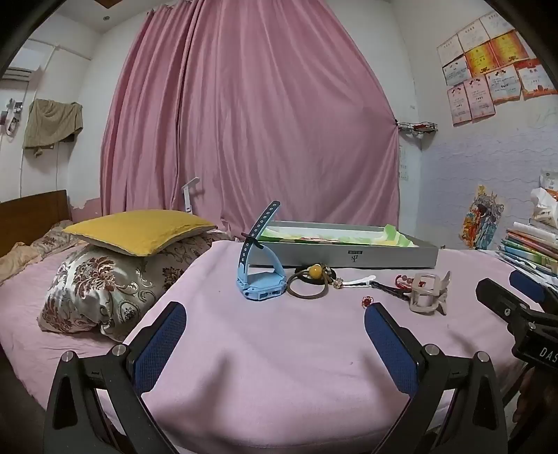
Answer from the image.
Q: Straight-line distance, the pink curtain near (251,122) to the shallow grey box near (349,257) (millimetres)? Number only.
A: 1335
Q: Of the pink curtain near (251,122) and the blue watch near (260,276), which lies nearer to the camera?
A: blue watch
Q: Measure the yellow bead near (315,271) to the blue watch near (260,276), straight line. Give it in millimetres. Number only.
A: 71
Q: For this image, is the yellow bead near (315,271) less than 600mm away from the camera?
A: yes
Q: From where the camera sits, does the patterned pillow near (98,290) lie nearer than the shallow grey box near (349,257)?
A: no
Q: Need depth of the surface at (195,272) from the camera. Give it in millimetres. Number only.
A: 284
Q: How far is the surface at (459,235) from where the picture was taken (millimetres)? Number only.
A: 937
